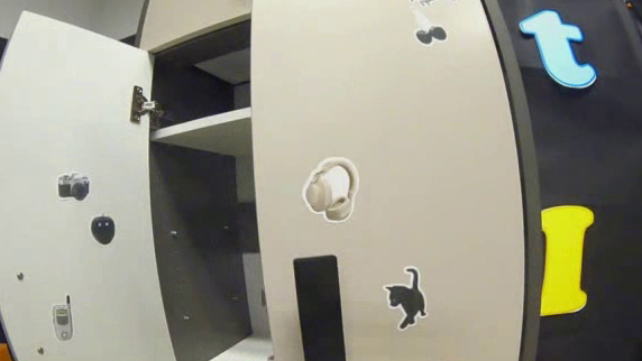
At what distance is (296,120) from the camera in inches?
12.50

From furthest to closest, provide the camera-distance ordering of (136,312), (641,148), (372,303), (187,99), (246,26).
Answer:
1. (641,148)
2. (187,99)
3. (246,26)
4. (136,312)
5. (372,303)

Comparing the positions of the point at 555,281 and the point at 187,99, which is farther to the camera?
the point at 555,281

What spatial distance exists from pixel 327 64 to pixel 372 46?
5.2 cm

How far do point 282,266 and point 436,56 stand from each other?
279mm

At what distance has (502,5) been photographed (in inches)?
33.06

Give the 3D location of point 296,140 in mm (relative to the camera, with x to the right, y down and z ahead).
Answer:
(-21, -40, 316)

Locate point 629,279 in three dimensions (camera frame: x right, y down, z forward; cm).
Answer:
(82.9, 28.0, 66.8)

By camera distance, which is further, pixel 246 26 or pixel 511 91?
pixel 246 26

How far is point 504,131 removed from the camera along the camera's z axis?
1.084 feet

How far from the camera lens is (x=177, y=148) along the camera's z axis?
1.874ft

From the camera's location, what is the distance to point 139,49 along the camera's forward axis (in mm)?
470

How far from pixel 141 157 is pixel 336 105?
312 millimetres

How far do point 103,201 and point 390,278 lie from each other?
359 millimetres

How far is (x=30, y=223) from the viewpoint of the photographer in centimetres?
28.8

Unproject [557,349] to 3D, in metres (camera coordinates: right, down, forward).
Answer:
(0.635, 0.500, 0.710)

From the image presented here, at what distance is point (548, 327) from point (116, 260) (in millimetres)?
973

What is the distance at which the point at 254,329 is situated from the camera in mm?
716

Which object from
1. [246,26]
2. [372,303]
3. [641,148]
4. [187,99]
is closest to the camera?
[372,303]

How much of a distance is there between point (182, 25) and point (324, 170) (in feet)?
1.21

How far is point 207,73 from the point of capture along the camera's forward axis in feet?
2.17

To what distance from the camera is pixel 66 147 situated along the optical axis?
347 millimetres

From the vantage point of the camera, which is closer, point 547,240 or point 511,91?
point 511,91
